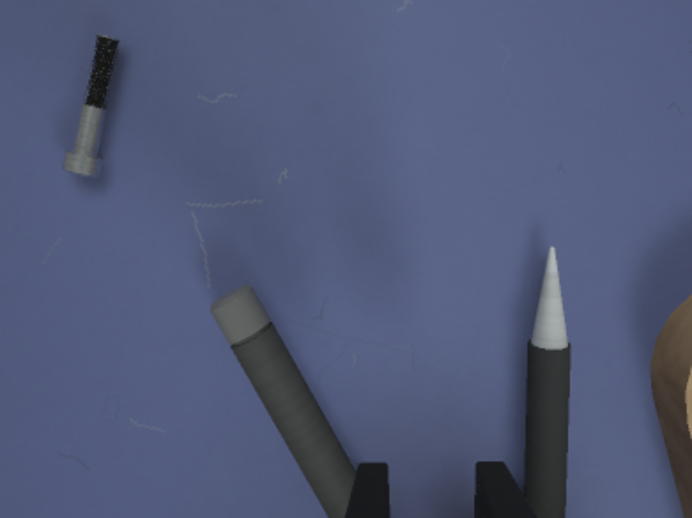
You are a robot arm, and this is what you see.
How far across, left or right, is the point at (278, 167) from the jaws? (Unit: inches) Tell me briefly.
For the point at (278, 167): 1.3 in left.

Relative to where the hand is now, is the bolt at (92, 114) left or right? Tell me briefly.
Going by the photo, left.

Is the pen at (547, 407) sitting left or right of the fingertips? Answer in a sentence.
For the pen at (547, 407), it's right.

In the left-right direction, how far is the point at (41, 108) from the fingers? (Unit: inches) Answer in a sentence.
It comes to 3.3 in left.

